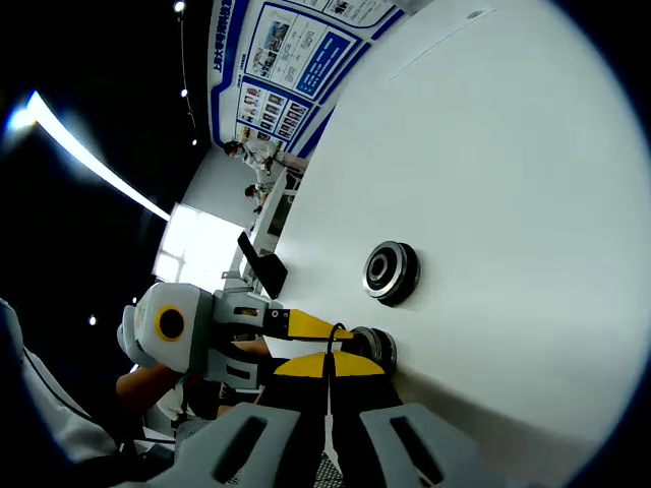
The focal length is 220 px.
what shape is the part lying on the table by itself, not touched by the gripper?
round, like a ring
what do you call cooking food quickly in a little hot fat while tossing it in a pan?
sautéing
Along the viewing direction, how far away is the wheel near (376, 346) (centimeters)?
12.0 centimetres
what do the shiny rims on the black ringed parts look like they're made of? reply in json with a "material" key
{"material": "metal"}
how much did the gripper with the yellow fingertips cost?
can't tell from the photo
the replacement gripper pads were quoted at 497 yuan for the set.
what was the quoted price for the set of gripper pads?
497 yuan
